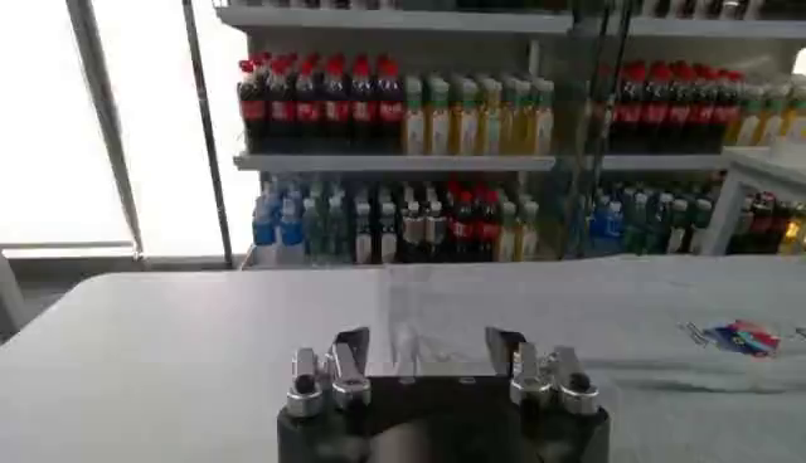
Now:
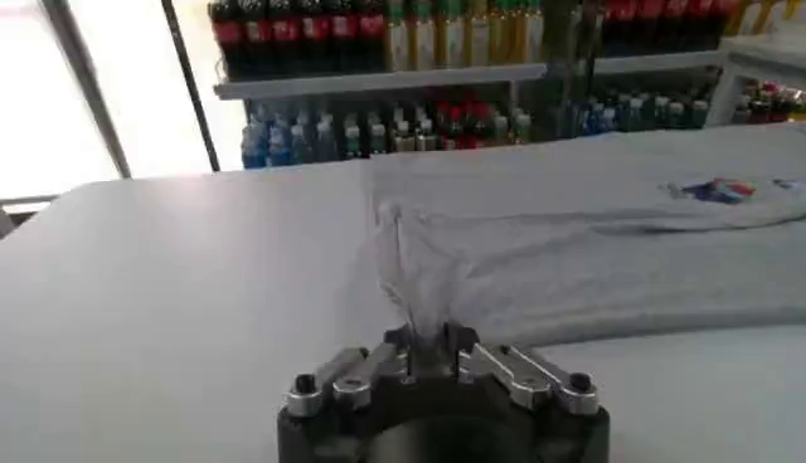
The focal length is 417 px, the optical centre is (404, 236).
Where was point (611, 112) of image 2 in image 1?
[617, 205]
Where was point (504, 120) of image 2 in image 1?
[512, 206]
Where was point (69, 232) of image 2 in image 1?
[75, 337]
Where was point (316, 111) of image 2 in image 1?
[329, 184]
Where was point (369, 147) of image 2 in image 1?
[378, 224]
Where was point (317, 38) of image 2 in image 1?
[338, 120]
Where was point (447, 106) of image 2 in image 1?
[457, 188]
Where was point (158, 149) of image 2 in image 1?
[169, 205]
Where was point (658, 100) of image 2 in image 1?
[662, 196]
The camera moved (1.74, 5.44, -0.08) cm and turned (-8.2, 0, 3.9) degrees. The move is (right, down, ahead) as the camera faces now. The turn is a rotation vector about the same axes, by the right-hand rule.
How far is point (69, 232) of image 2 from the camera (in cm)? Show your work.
In image 1: (75, 337)
Lens distortion: small
Without the rotation = (75, 337) rotated by (8.2, 0, -3.9) degrees = (89, 297)
Parallax in y = 297 - 232 = 65 px
Pixels from centre = 297 - 236 = 61 px
Depth = (focal length · move down - pixels from centre · move ahead) / parallax = (417 · 5.44 - 61 · (-0.08)) / 65 = (2268.48 - (-4.88)) / 65 = 2273.36 / 65 = 35.0 cm
